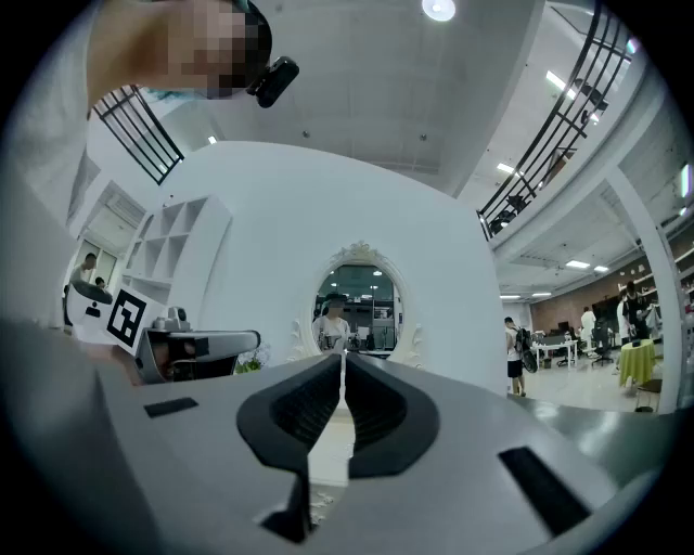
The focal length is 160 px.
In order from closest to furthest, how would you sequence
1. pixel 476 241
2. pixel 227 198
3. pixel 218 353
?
1. pixel 218 353
2. pixel 476 241
3. pixel 227 198

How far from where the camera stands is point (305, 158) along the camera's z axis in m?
1.272

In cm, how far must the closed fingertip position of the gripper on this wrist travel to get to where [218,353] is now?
14.9

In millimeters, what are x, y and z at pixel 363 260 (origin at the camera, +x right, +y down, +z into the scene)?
(79, -81, 877)

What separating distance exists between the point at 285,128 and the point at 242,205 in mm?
3950

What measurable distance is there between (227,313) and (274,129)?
485.4 cm

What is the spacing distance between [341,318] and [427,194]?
1.048 meters

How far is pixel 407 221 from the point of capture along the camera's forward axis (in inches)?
37.28

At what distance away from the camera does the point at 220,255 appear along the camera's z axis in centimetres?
94.1

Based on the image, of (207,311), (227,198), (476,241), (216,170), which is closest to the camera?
(207,311)

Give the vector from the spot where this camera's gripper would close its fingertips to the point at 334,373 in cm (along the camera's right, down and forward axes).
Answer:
(-0.2, 0.8, -1.3)

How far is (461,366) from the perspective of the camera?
65.4 cm

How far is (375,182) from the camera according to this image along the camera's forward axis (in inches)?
43.02

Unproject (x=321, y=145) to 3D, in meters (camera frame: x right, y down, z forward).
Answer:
(-0.747, -3.508, 3.710)

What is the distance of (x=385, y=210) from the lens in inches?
38.54

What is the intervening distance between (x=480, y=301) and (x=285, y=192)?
148.9cm

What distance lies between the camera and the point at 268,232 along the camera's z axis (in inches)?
38.78

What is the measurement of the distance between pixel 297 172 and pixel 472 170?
4.500 meters

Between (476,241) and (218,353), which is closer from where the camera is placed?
(218,353)

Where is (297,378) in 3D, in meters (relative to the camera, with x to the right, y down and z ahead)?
(-0.025, 0.050, 0.070)

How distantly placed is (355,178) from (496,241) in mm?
3191

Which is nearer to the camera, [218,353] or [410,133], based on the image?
[218,353]

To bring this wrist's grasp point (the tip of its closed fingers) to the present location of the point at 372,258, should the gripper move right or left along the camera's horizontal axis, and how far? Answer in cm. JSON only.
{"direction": "right", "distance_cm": 12.9}

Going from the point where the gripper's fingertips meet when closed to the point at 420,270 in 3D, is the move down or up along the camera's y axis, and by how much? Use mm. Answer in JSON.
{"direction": "up", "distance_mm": 80}

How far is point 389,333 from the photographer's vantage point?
76.5cm

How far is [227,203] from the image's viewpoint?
1112mm

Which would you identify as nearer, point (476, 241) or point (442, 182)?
point (476, 241)
